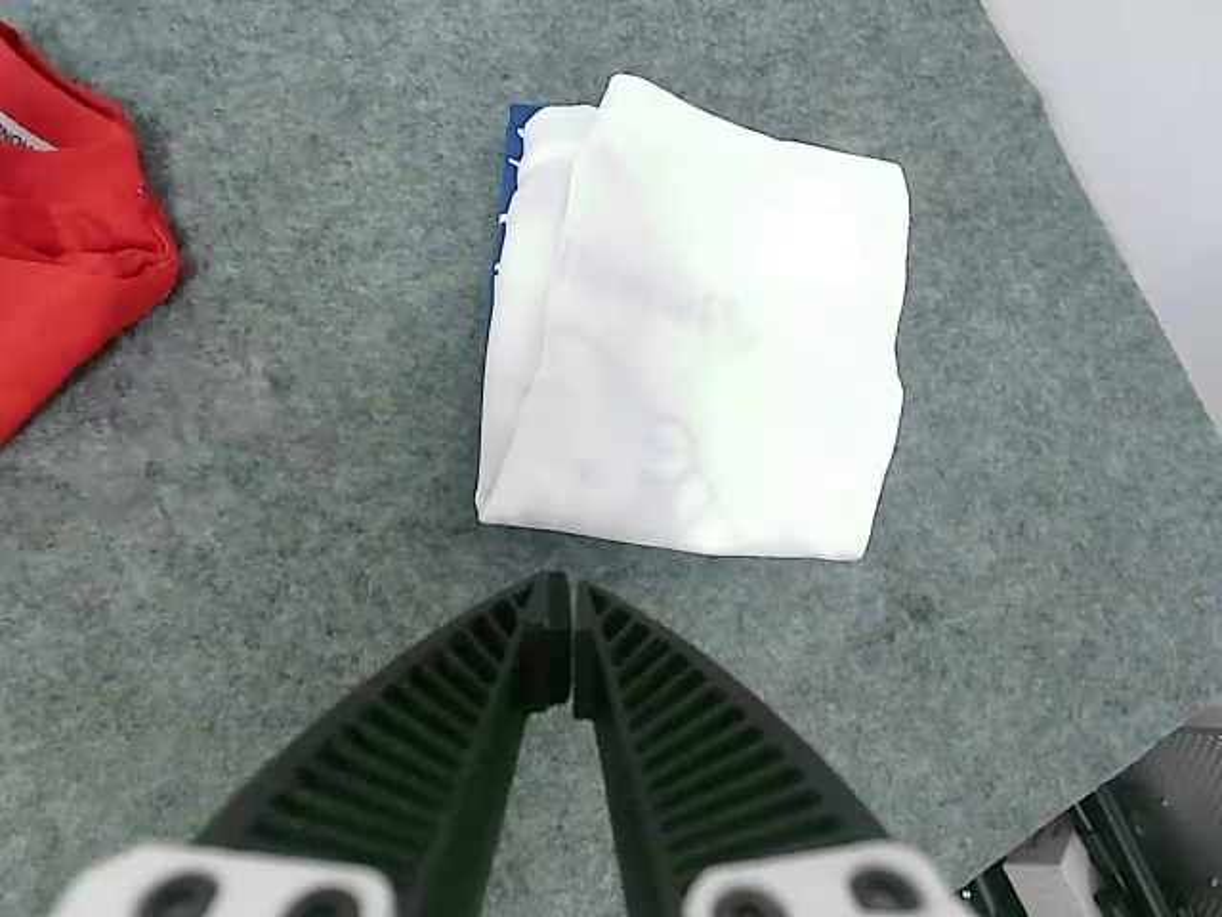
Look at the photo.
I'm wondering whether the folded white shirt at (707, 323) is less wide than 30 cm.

Yes.

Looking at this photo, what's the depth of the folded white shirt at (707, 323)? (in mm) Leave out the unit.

304

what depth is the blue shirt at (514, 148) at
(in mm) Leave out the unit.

344

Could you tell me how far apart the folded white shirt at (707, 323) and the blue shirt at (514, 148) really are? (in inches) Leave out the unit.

4.5

